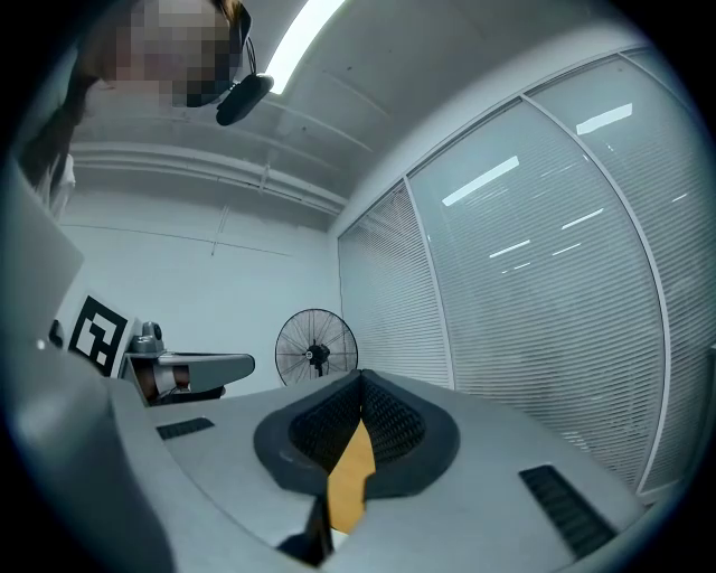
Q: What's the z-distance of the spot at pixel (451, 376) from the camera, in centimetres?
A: about 78.9 centimetres
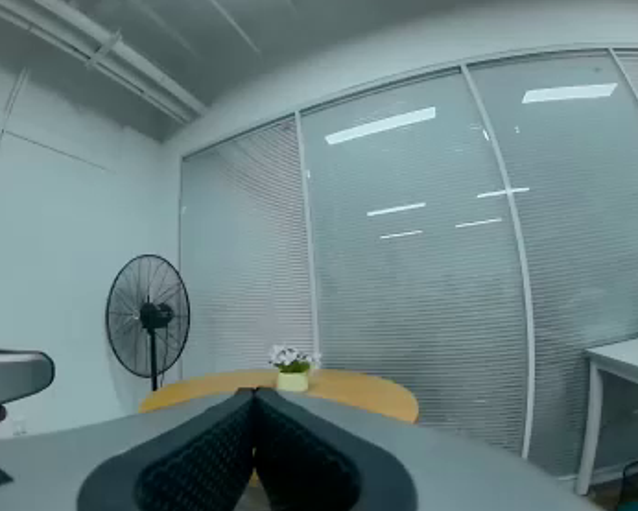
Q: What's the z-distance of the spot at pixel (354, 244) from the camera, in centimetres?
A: about 155.6 centimetres
